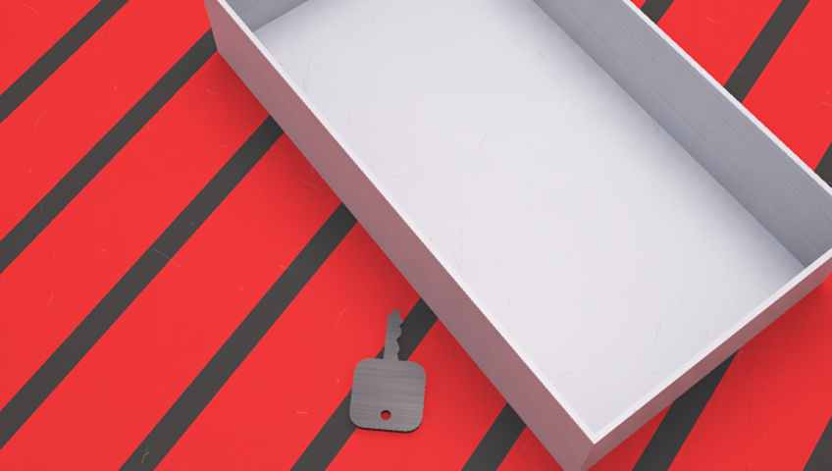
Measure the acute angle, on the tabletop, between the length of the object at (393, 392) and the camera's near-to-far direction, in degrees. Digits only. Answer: 5
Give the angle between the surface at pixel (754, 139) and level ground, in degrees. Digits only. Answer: 90
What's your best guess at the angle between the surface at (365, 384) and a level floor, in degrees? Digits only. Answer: 0
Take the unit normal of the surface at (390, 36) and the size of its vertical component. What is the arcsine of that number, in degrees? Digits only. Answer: 90
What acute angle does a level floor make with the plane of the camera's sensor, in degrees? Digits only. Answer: 27
